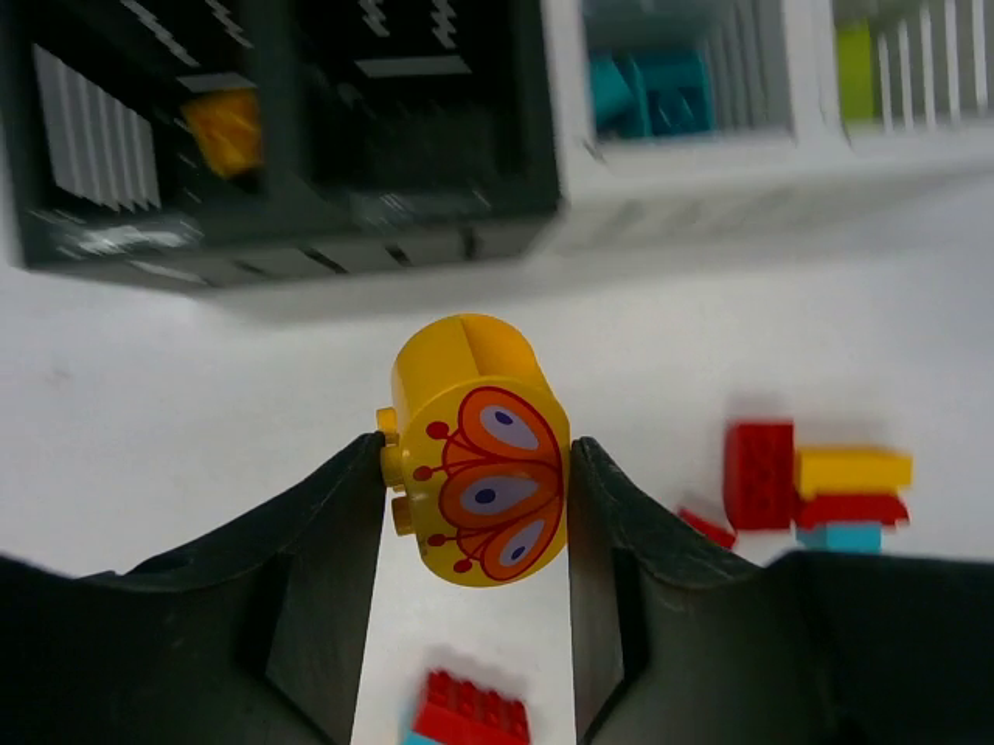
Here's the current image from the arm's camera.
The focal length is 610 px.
### Tell me if the yellow brick at x=823, y=469 would slide into a 4.5 centimeters opening without touching the sides.
(1) Yes (2) No
1

